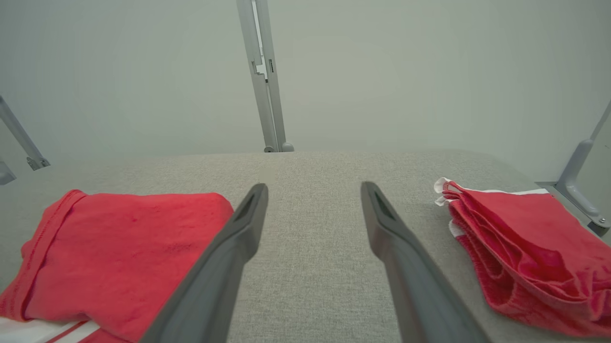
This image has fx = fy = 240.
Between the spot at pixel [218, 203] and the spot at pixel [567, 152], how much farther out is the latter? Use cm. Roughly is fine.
Around 44 cm deeper.
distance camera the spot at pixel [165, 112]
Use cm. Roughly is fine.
I'd estimate 78 cm.
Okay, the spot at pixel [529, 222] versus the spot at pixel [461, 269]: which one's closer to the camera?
The spot at pixel [529, 222] is closer to the camera.
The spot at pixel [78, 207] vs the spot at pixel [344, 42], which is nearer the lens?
The spot at pixel [78, 207] is closer.
